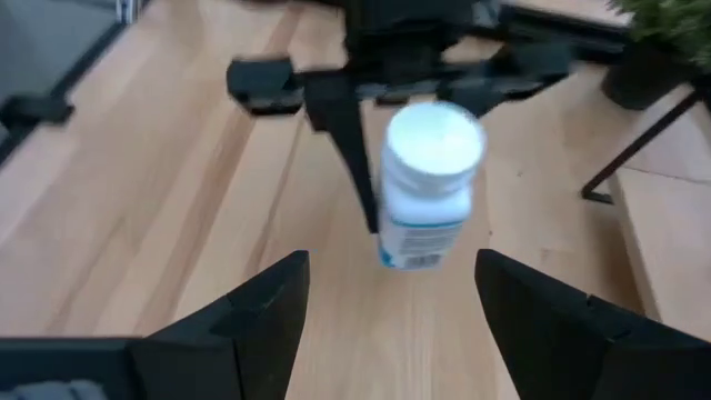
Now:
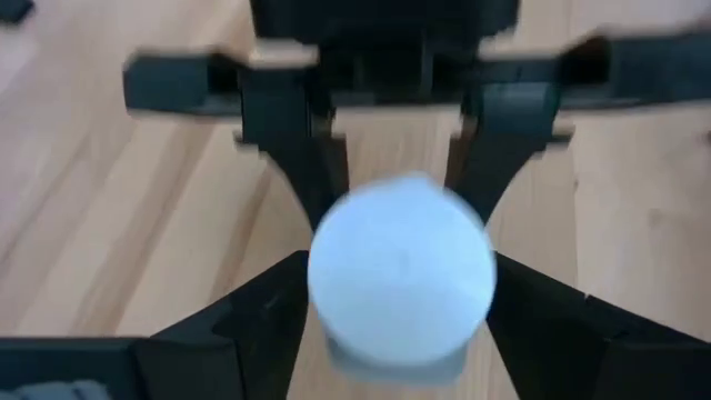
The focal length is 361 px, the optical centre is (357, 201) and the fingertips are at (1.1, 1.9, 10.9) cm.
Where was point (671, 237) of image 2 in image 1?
[556, 266]
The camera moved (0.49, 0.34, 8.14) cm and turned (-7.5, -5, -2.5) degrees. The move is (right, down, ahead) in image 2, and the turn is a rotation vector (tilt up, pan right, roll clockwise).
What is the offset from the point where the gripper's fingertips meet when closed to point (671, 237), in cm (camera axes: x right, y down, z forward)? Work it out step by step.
Match in image 1: (556, 266)
Lens distortion: small
Corrected for the turn = (556, 266) rotated by (7.5, 5, 2.5) degrees = (593, 230)
Shift in x = 593 - 671 = -78 px
Pixels from centre = 593 - 357 = 236 px
Depth = (focal length · move right - pixels from centre · move ahead) / shift = (361 · 0.49 - 236 · 8.14) / (-78) = (176.89 - 1921.04) / (-78) = -1744.15 / (-78) = 22.4 cm
Right of the camera ≈ 19.8 cm
Down from the camera ≈ 2.3 cm
Offset = (right, down, depth) - fingertips = (19.8, 2.3, 22.4) - (1.1, 1.9, 10.9) = (18.7, 0.4, 11.5) cm
Between the fingers? no
